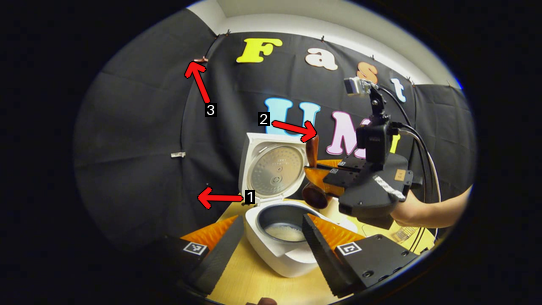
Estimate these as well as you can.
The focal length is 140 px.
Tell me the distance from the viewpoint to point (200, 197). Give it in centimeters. 80.5
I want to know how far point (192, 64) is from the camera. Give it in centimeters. 59.6
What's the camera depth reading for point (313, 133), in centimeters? 76.4
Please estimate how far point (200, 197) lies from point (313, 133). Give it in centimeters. 88.0
